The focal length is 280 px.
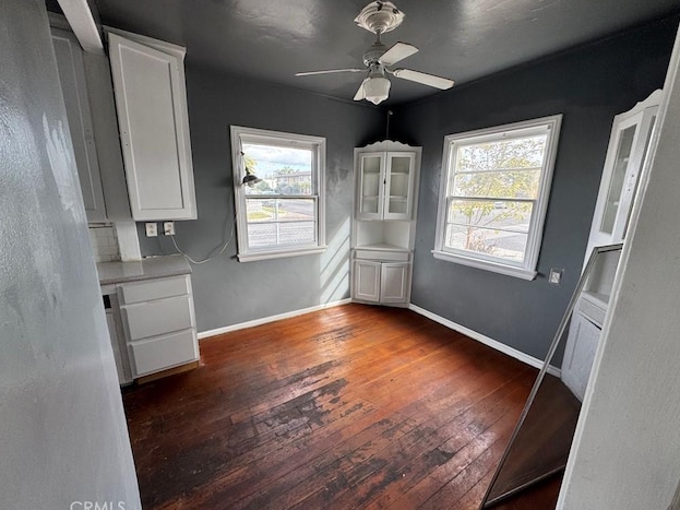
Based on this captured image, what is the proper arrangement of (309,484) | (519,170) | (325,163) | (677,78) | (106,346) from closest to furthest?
(677,78)
(106,346)
(309,484)
(519,170)
(325,163)

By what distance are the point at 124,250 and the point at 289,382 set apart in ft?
5.82

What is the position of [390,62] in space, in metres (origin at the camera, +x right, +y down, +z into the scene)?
(0.30, -1.14, 1.69)

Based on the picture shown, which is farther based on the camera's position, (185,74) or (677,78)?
(185,74)

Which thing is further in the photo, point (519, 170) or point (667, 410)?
point (519, 170)

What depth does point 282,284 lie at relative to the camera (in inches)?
131

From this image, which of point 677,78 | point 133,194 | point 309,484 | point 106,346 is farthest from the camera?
point 133,194

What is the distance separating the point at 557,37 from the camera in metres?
1.97

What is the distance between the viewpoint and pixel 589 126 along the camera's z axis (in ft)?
6.94

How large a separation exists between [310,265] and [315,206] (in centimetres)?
72

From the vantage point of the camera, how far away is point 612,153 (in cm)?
198

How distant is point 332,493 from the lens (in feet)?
4.74

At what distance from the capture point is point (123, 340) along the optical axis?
205 centimetres

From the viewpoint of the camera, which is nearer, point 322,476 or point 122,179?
point 322,476

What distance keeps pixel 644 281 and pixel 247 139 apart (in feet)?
9.97

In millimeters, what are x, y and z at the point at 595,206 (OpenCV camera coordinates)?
(1891, -353, 2122)

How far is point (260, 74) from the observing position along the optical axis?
2.64m

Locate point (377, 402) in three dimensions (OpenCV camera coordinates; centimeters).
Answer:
(27, 108, 207)

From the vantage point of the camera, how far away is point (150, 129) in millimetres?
2075

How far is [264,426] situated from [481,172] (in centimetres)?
292

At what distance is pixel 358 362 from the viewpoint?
257 centimetres

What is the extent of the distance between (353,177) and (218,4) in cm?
217

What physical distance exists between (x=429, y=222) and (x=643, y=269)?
118 inches
